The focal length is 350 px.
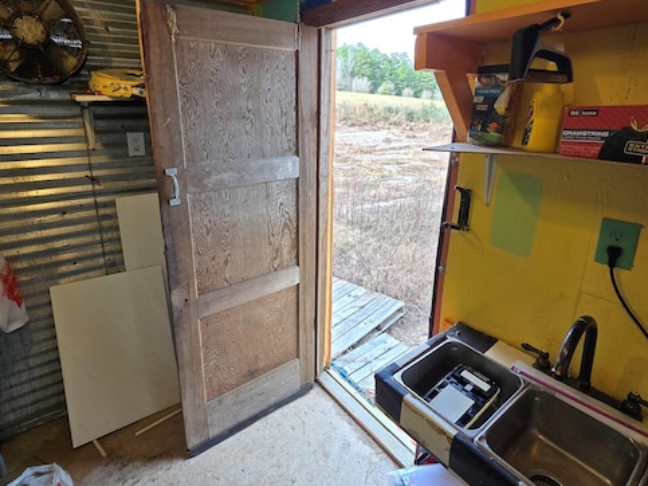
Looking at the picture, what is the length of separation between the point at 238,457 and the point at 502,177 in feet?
5.88

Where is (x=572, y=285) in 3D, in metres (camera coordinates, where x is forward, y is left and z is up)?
(1.14, -0.76, -0.12)

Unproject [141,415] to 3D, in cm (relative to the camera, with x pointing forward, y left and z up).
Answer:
(209, 105, -97)

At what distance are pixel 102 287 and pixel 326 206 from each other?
1325 mm

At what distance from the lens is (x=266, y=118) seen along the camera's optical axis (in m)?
1.63

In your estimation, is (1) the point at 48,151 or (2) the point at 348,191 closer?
(1) the point at 48,151

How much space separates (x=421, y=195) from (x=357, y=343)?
118cm

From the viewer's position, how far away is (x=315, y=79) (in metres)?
1.73

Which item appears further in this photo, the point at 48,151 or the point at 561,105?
the point at 48,151

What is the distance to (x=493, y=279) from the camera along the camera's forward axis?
1.32 m

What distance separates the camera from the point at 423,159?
241cm

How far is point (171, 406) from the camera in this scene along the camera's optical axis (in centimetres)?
219

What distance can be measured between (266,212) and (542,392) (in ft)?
4.23

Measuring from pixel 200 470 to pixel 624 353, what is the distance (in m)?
1.81

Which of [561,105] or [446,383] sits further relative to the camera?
[446,383]

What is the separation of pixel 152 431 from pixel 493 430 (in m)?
1.81

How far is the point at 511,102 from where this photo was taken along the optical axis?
106 centimetres

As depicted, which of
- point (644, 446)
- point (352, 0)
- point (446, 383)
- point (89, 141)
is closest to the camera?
point (644, 446)

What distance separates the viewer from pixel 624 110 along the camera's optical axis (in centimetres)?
81

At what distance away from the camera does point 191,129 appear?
4.71ft

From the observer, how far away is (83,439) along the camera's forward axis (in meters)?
1.91

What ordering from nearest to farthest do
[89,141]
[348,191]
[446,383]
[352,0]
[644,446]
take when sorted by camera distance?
1. [644,446]
2. [446,383]
3. [352,0]
4. [89,141]
5. [348,191]

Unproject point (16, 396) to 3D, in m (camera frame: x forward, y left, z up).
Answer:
(1.91, 1.64, -0.81)
